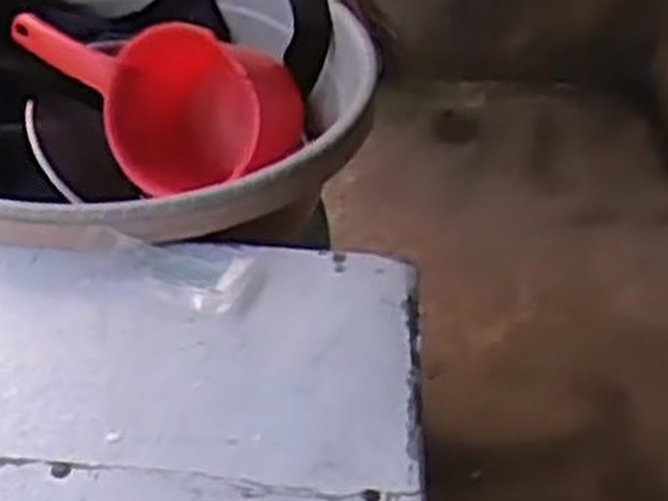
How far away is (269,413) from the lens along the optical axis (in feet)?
2.026

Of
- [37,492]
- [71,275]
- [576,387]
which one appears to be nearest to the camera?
[37,492]

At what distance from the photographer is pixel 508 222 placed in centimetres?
218.0

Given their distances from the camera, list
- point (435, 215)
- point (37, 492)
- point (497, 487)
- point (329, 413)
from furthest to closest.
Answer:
point (435, 215)
point (497, 487)
point (329, 413)
point (37, 492)

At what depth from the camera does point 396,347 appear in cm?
67.6

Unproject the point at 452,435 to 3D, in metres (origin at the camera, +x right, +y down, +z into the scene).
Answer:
(0.179, 0.283, 1.628)

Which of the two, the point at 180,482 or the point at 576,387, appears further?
the point at 576,387

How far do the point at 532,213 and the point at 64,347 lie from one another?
1.693 m

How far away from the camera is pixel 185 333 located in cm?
66.5

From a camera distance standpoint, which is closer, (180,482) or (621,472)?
(180,482)

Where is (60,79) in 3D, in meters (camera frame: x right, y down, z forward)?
(-0.222, -0.138, 0.855)

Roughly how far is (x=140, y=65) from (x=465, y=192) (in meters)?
1.454

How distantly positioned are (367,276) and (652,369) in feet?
3.975

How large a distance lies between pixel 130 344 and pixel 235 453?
0.107 m

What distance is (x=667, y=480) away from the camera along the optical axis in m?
1.660

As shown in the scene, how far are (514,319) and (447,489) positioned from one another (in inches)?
16.65

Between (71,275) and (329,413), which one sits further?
(71,275)

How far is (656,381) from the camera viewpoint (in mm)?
1794

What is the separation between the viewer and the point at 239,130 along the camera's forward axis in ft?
2.960

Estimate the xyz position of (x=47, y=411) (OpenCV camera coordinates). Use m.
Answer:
(-0.166, 0.093, 0.602)

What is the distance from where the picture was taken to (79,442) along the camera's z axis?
588 mm

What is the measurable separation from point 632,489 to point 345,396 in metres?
1.121

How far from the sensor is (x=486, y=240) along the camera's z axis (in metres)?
2.114
